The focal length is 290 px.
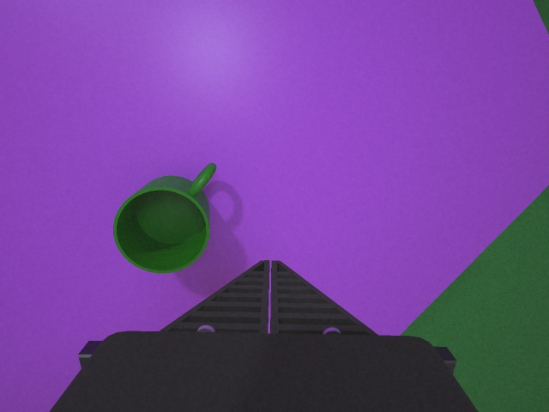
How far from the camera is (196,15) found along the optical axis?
12.18 inches

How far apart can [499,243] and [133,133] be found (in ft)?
6.622

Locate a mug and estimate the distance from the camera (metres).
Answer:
(165, 223), 0.350 metres

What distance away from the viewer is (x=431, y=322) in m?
1.707

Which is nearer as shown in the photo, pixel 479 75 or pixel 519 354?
pixel 479 75

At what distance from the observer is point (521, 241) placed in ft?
5.595

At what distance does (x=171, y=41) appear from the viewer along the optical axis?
0.310 m

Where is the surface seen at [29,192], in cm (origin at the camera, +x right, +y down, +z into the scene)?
(-26.9, -1.5, 31.6)

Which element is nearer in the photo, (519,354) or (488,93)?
(488,93)

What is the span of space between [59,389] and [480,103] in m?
0.693

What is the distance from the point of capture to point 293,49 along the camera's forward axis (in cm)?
33.8

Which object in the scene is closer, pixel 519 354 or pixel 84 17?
pixel 84 17

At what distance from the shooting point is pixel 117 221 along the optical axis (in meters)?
0.267

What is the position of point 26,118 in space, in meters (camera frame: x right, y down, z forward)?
(-0.259, -0.091, 0.299)

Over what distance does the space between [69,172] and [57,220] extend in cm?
5.8

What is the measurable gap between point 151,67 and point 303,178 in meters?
0.217

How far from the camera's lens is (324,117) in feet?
1.197

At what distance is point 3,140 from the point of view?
0.982ft
